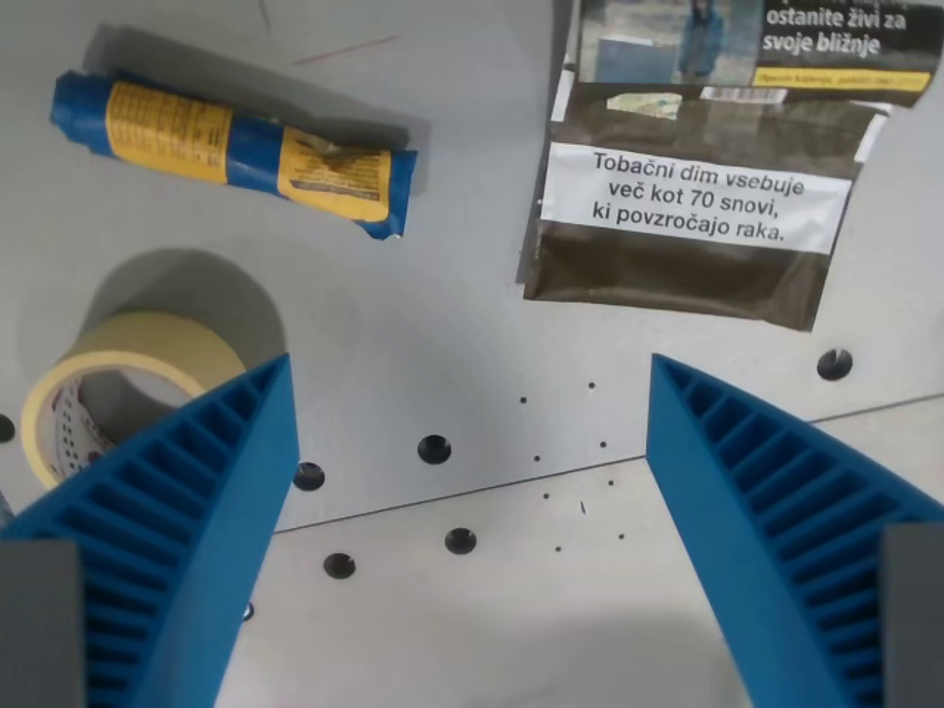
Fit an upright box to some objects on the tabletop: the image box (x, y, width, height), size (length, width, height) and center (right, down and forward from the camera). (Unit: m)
blue and yellow wrapper: [50, 72, 366, 167]; [0.148, 0.035, 0.034]; [-0.100, -0.089, 0.392] m
masking tape roll: [21, 311, 224, 177]; [0.090, 0.055, 0.056]; [-0.165, 0.014, 0.425] m

